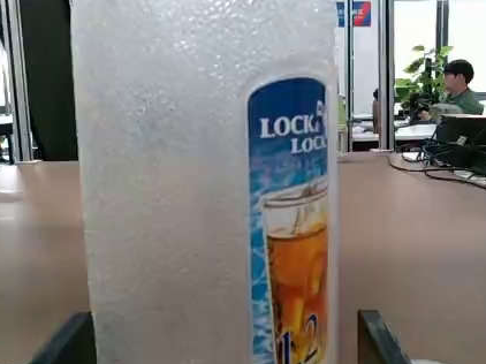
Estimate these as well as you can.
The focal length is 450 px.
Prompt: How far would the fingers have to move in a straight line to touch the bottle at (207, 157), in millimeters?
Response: 65

